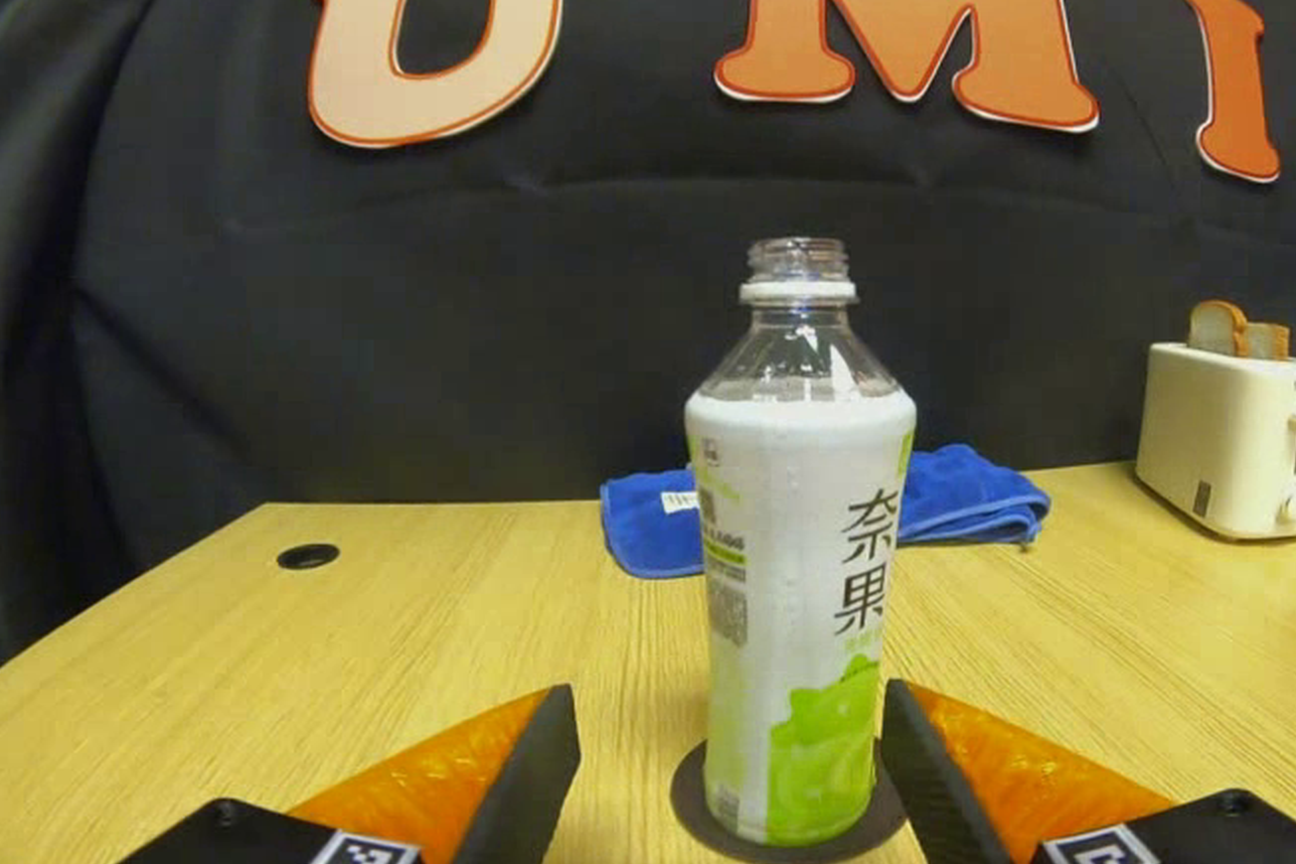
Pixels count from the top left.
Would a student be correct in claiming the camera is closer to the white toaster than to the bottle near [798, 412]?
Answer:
no
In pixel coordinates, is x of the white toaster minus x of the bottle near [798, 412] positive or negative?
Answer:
positive
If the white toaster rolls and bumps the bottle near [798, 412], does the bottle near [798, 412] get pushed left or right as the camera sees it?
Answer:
left
